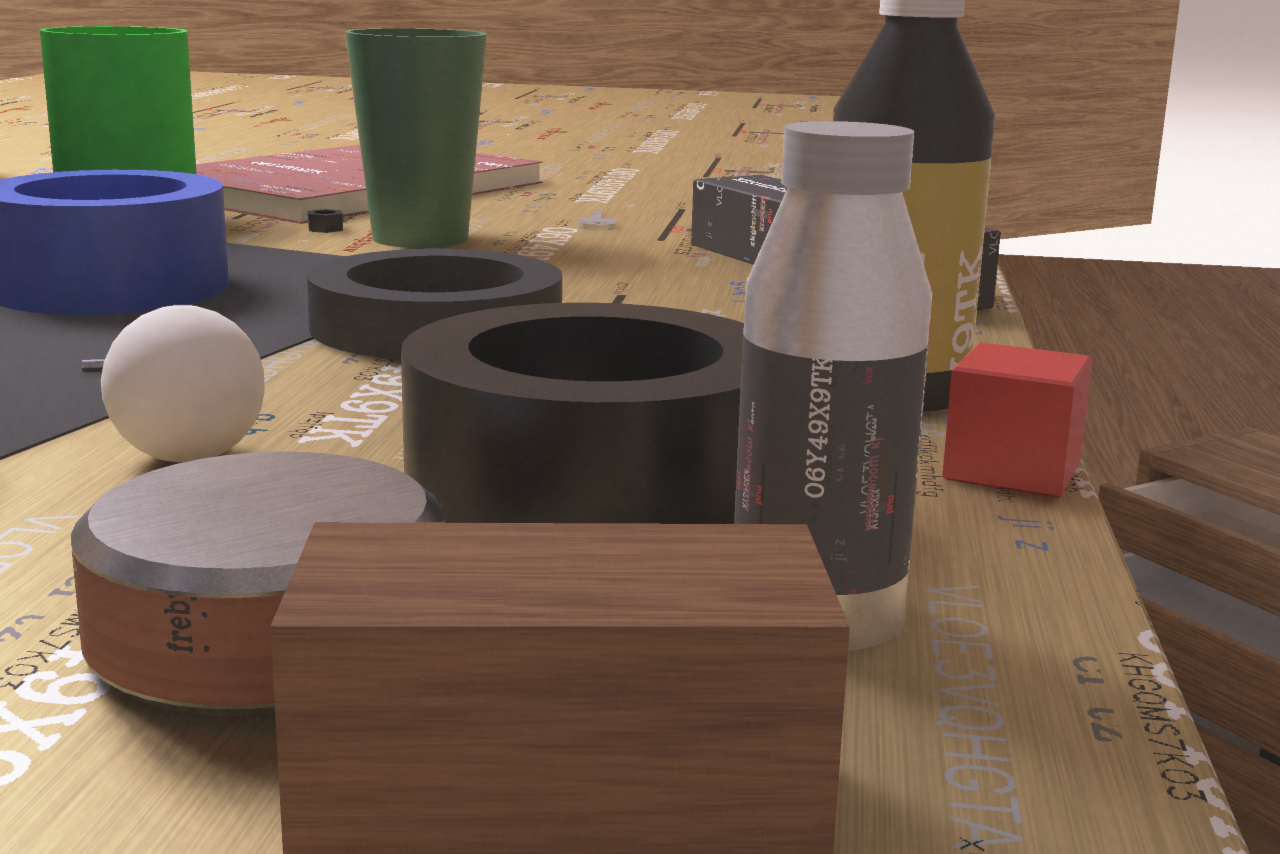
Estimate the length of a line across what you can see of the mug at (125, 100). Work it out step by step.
Real size ≈ 7.8 cm
Edge pixels: (47, 105), (191, 96)
Apparent size = √((191 - 47)² + (105 - 96)²) = 144 px
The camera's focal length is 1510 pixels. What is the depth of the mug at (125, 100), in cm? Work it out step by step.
Depth = focal length × real size / apparent size = 1510 × 7.8 / 144 = 81.8 cm
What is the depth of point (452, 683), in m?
0.26
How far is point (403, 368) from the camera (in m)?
0.44
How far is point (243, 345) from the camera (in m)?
0.47
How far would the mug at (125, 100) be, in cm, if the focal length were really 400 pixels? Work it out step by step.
Depth = focal length × real size / apparent size = 400 × 7.8 / 144 = 21.7 cm
